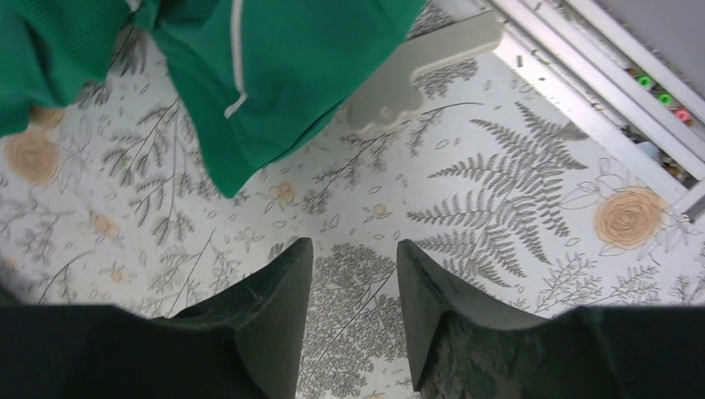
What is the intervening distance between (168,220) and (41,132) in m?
0.105

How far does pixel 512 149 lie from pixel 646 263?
0.397ft

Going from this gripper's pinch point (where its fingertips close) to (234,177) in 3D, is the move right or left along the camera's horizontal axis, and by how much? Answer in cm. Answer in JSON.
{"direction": "left", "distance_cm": 6.6}

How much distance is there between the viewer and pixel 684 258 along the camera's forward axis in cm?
23.3

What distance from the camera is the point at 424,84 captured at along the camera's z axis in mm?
218

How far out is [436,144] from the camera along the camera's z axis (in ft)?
0.744

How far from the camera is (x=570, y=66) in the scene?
0.212 metres

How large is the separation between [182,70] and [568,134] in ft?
0.758

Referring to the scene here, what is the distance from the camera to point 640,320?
0.033 metres

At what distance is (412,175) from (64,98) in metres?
0.212

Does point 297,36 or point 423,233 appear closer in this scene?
point 297,36

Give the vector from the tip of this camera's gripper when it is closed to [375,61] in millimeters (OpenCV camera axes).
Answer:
(9, -81, 9)

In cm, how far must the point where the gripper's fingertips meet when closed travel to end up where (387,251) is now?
10.4

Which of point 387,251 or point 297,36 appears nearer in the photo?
point 297,36

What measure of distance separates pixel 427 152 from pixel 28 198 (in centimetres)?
29.1

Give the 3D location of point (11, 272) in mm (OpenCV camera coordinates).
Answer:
(-272, 54, 281)

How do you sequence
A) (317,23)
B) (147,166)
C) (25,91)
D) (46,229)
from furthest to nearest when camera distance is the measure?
(46,229) → (147,166) → (25,91) → (317,23)

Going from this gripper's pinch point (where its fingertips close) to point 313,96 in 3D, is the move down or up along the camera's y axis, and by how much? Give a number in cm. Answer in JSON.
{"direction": "up", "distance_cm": 7.0}

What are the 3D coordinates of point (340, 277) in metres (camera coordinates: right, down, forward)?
(-0.011, 0.053, 0.258)

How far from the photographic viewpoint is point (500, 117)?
219mm

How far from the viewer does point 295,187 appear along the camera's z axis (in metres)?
0.243

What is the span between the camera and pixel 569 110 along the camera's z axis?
21.8 centimetres

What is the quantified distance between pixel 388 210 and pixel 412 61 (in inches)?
3.71

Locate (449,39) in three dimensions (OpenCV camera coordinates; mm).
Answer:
(53, -93, 203)

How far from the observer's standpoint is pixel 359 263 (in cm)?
25.4

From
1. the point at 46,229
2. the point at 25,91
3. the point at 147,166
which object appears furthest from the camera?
the point at 46,229

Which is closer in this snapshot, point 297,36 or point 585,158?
point 297,36
